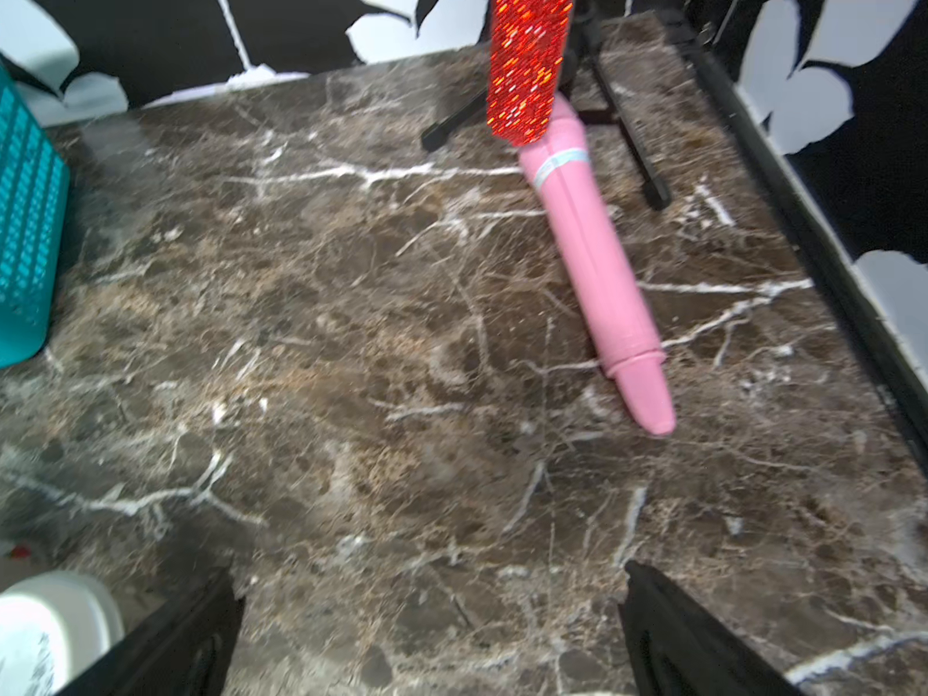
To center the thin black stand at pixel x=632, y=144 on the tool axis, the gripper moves 141 mm right and 90 mm up.
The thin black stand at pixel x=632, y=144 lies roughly 294 mm from the fingertips.
